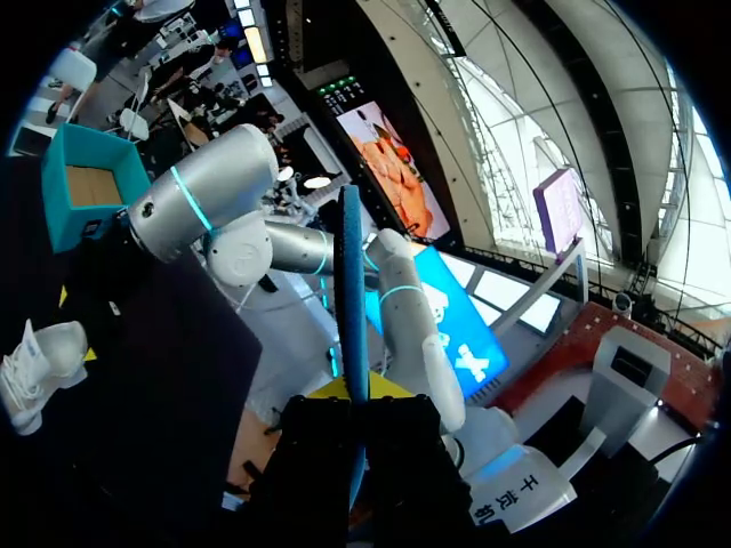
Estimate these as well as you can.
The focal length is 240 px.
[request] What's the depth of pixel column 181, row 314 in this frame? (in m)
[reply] about 0.58 meters
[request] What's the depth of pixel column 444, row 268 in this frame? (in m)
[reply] about 1.59 meters
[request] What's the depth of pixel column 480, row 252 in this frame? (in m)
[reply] about 6.00 meters
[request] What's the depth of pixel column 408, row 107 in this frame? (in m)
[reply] about 5.30 meters
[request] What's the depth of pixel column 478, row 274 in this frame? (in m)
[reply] about 3.79 meters
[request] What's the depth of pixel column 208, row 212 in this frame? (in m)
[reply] about 0.21 meters
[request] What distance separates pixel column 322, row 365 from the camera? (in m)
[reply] about 3.65 meters
